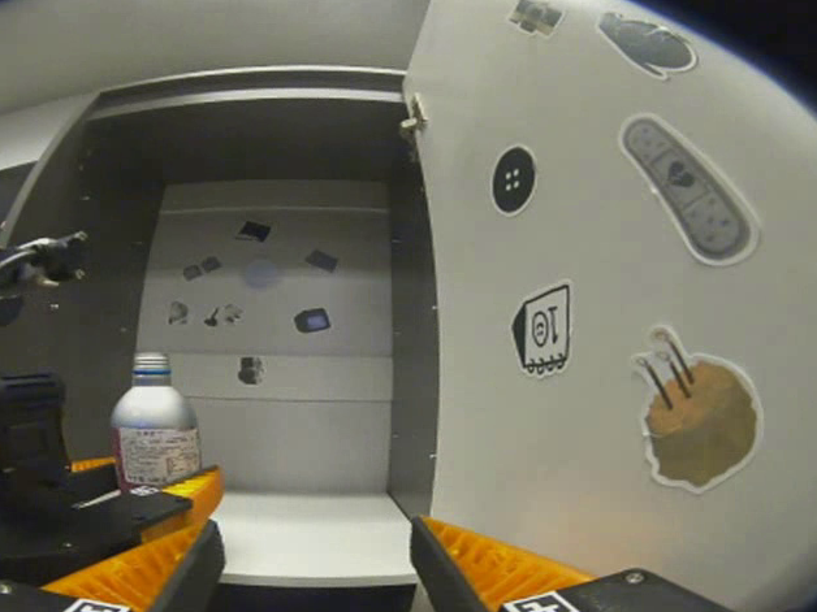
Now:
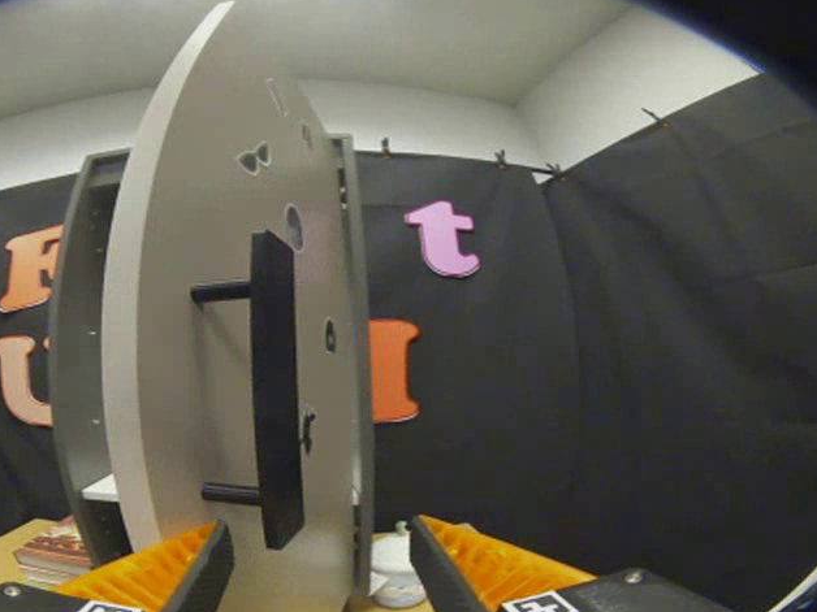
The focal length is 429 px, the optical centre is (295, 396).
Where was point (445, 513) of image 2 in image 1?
hidden
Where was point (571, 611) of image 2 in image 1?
on the gripper
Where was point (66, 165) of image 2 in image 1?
hidden
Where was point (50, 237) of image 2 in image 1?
hidden
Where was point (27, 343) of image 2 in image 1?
hidden
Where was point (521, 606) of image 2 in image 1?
on the gripper
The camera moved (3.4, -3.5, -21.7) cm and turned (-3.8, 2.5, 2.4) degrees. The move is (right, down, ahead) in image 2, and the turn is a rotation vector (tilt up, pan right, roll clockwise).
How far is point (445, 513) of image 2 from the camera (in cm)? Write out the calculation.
Same point in image 1: hidden, so can't triangulate
Depth ≈ 104.5 cm
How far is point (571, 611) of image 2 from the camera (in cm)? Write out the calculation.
Same point in image 1: it moves with the camera, so can't triangulate
Depth ≈ 6.4 cm
